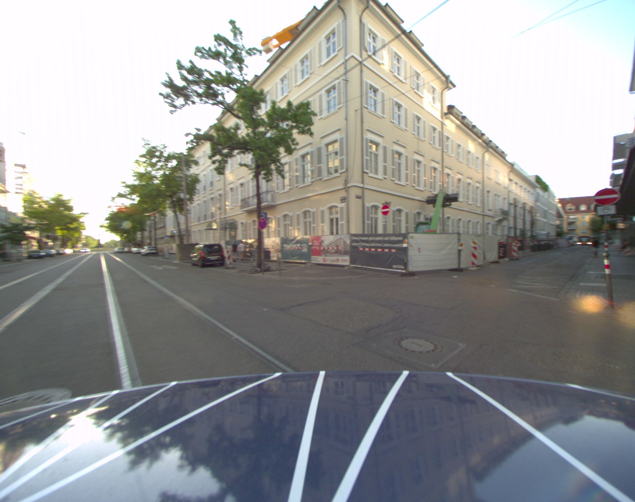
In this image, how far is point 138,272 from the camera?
16.5m

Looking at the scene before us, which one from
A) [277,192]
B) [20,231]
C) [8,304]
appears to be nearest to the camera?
[8,304]

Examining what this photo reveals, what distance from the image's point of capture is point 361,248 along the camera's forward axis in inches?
517

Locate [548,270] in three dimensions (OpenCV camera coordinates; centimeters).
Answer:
(1210, 103, 1267)

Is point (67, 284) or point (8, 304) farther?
point (67, 284)

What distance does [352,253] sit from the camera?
13.6 meters

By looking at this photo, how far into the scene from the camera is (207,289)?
954cm

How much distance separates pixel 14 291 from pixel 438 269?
1789cm

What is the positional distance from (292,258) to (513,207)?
41651mm

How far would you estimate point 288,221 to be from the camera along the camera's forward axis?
1982 centimetres

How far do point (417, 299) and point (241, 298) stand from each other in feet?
17.4

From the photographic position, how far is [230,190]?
92.4ft

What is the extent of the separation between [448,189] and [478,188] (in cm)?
744

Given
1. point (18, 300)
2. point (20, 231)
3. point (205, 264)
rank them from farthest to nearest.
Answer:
1. point (20, 231)
2. point (205, 264)
3. point (18, 300)

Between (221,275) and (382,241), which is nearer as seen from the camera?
(382,241)

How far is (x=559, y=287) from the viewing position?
8214 millimetres

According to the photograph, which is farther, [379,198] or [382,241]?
[379,198]

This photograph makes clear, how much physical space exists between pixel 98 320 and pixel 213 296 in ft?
9.49

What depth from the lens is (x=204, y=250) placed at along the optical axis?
18.4m

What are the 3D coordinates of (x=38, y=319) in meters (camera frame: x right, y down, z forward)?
(-6.60, 1.62, 6.00)

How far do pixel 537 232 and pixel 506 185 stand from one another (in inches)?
1163

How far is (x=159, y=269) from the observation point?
17.6 meters

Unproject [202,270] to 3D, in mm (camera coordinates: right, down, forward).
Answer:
(-7754, 1327, 16900)
